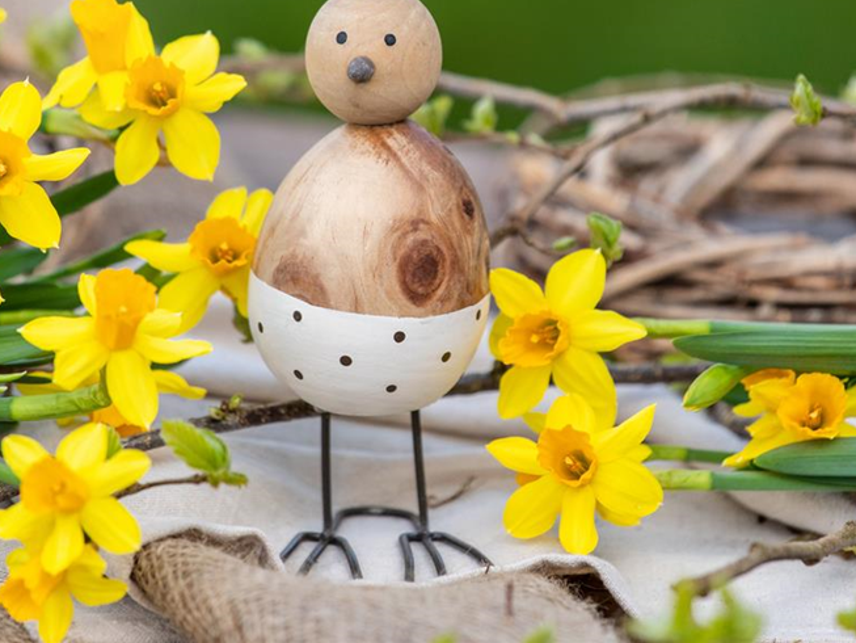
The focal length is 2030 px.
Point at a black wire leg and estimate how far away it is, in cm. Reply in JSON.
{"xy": [329, 518], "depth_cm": 63.1}
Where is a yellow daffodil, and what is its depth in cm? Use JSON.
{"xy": [116, 341], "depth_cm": 56.6}
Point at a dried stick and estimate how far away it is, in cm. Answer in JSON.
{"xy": [798, 551], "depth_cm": 54.7}
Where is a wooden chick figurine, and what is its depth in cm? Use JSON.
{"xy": [370, 227], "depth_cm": 58.9}
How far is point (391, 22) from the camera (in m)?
0.596
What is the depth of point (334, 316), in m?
0.590
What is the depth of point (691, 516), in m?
0.663
